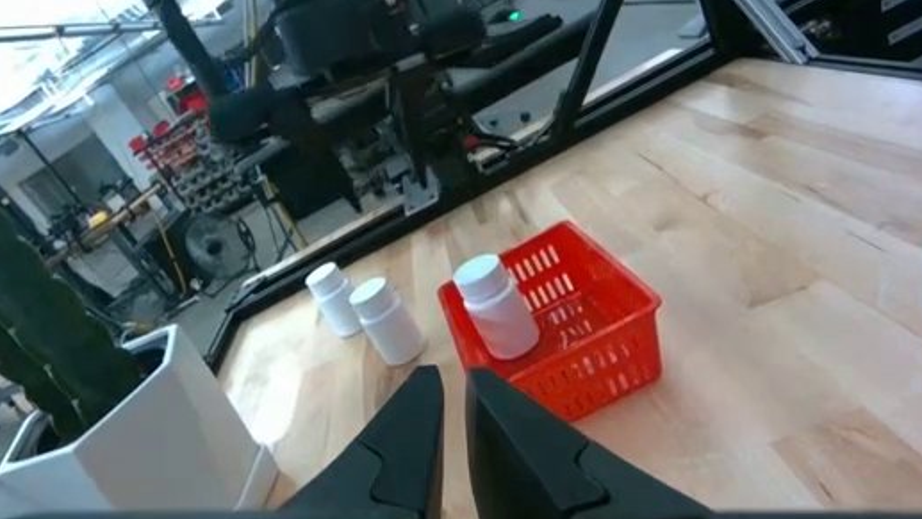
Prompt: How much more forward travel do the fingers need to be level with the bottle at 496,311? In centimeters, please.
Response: 27.7 centimeters.

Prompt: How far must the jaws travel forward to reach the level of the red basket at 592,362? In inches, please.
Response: 8.0 inches.

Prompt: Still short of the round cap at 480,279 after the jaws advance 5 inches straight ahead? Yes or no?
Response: Yes.

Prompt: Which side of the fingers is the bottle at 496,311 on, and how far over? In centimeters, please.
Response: Right 5.5 centimeters.

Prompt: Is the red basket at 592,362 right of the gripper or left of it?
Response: Right.

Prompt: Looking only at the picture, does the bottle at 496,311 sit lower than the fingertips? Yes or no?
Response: No.

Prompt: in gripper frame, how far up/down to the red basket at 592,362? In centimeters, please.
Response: Down 9.8 centimeters.

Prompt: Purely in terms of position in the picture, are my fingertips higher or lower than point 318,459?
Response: Higher.

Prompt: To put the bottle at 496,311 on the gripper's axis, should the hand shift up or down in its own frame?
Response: Down.

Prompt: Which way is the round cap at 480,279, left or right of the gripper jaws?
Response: Right.

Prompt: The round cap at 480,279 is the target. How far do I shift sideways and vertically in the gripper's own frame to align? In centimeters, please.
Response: Right 4.4 centimeters, down 7.4 centimeters.

